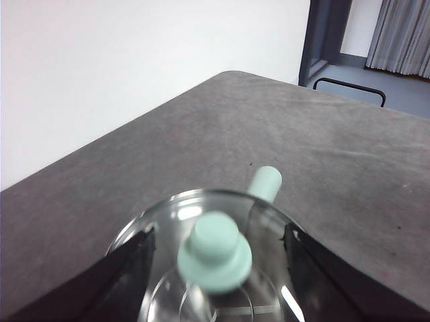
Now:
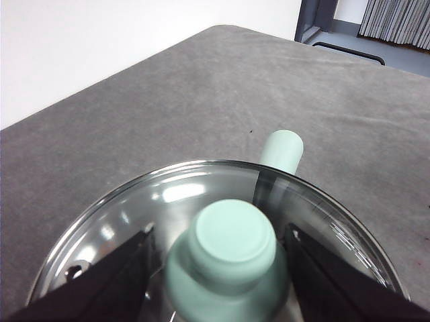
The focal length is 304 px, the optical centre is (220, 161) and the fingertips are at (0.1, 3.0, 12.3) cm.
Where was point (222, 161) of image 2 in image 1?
[217, 190]
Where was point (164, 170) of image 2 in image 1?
[177, 197]
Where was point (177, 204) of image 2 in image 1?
[187, 221]
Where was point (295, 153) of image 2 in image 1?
[274, 185]
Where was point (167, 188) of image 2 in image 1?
[180, 210]
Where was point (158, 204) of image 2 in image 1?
[175, 222]
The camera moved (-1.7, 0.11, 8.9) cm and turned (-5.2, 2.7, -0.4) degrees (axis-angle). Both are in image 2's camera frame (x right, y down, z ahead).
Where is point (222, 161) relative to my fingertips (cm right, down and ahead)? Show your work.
Same point in image 1: (217, 190)
Lens distortion: small
With the camera's turn undone = (217, 190) rotated by (5.2, -2.7, 0.4) degrees = (203, 162)
Disparity in x = 203 − 222 = -19 px
Pixels from centre = 203 − 220 = -17 px
Depth = (focal length × move right − pixels from centre × move ahead) / disparity = (304 × (-1.7) − (-17) × 8.9) / (-19) = (-516.8 − (-151.3)) / (-19) = -365.5 / (-19) = 19.2 cm
Right of the camera = (x − centre x) × depth / focal length = (222 − 220) × 19.2 / 304 = 0.1 cm
Down from the camera = (y − centre y) × depth / focal length = (161 − 161) × 19.2 / 304 = 0.0 cm
Offset = (right, down, depth) − fingertips = (0.1, 0.0, 19.2) − (0.1, 3.0, 12.3) = (0.0, -3.0, 6.9) cm
If I closed now, would that point be between the fingertips? no
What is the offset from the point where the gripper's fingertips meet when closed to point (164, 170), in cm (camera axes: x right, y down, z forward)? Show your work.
Same point in image 1: (177, 197)
Lens distortion: small
With the camera's turn undone = (177, 197) rotated by (5.2, -2.7, 0.4) degrees = (162, 169)
Disparity in x = 162 − 164 = -2 px, too small to triangulate
Estimated depth ≈ 18.6 cm
Right of the camera = (x − centre x) × depth / focal length = (164 − 220) × 18.6 / 304 = -3.4 cm
Down from the camera = (y − centre y) × depth / focal length = (170 − 161) × 18.6 / 304 = 0.6 cm
Offset = (right, down, depth) − fingertips = (-3.4, 0.6, 18.6) − (0.1, 3.0, 12.3) = (-3.5, -2.4, 6.3) cm
If I closed now, would that point be between the fingertips? no
